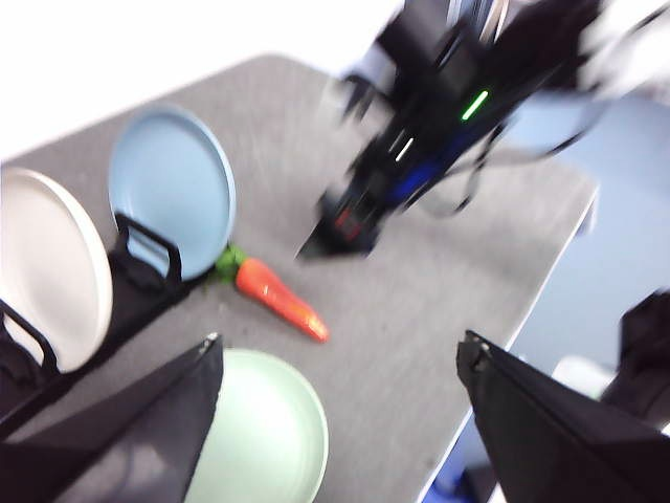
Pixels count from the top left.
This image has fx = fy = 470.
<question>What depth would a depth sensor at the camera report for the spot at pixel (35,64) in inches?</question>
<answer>approx. 28.3 in</answer>
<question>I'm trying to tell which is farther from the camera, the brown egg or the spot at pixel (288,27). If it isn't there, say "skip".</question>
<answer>skip</answer>
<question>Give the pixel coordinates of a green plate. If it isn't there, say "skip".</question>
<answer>(267,434)</answer>
